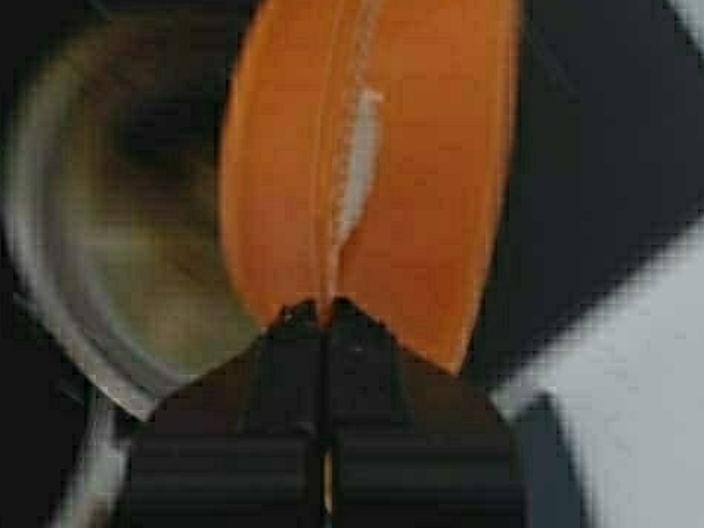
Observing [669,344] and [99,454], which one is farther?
[669,344]

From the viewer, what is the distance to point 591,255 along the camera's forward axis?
550mm

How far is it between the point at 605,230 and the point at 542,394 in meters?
0.114

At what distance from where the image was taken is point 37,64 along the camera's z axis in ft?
1.366

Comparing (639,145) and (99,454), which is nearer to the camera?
(99,454)

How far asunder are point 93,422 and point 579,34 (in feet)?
1.252

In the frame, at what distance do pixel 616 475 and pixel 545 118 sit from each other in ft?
0.683

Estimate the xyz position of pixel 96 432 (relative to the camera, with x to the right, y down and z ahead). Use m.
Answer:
(-0.101, 0.067, 0.376)

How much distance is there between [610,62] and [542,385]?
8.67 inches

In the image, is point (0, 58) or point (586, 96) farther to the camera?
point (586, 96)

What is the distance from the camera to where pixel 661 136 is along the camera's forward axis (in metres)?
0.608

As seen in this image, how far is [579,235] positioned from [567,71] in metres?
0.104

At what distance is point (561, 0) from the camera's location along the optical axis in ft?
1.924

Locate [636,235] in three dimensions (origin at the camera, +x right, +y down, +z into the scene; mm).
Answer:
(173, -18, 575)

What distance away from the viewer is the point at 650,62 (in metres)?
0.622

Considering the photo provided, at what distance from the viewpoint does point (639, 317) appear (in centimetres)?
56.5

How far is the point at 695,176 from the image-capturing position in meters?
0.619

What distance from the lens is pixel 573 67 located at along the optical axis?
0.578 meters

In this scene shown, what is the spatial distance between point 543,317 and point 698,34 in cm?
27.0

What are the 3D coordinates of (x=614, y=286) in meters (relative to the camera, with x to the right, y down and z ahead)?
(0.155, 0.014, 0.557)

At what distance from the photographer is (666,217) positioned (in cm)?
59.3
